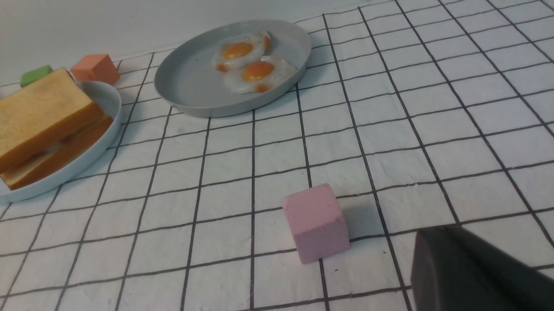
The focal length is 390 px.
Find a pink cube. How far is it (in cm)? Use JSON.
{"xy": [315, 220], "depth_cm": 24.7}
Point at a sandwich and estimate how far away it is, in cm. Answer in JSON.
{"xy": [43, 117], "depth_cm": 39.4}
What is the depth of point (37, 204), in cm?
37.1
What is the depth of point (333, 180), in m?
0.316
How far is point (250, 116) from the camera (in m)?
0.402
